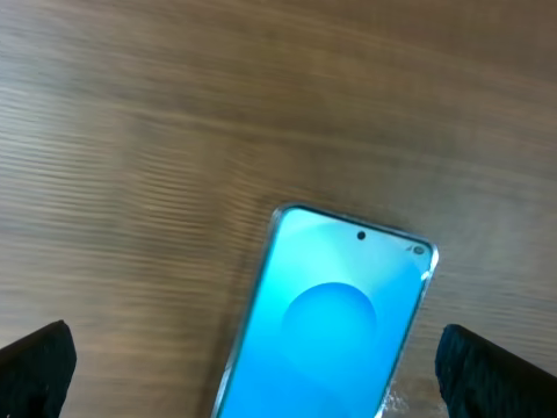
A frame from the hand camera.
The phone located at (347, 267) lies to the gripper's right.
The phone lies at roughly 14.7 centimeters from the camera.
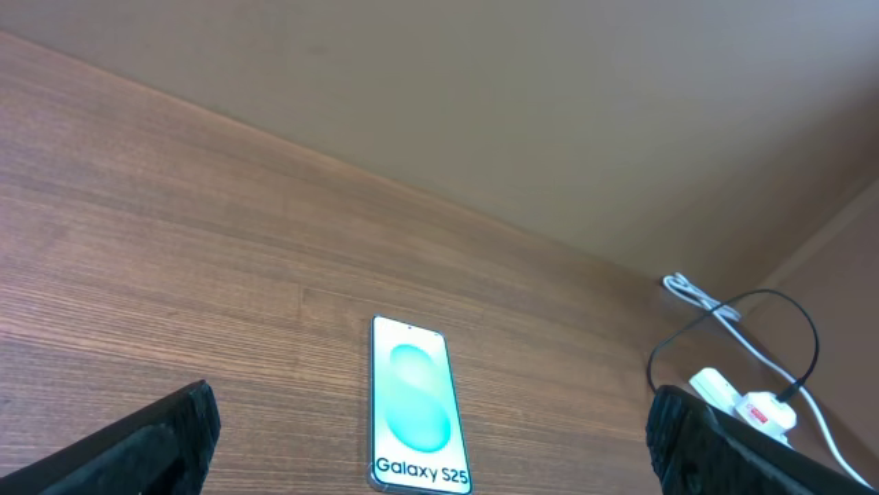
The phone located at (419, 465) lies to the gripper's left.
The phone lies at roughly 28.2 centimeters from the camera.
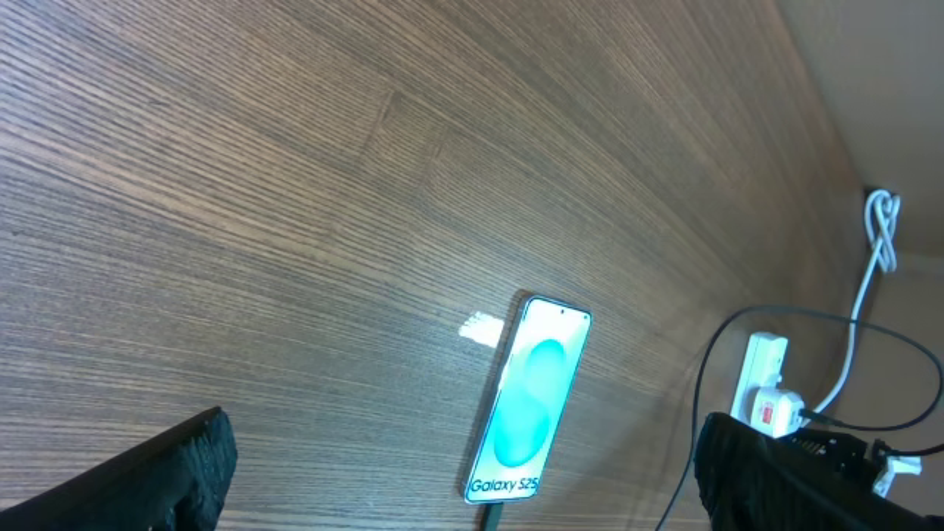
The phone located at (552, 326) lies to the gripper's right.
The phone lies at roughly 33.1 centimeters from the camera.
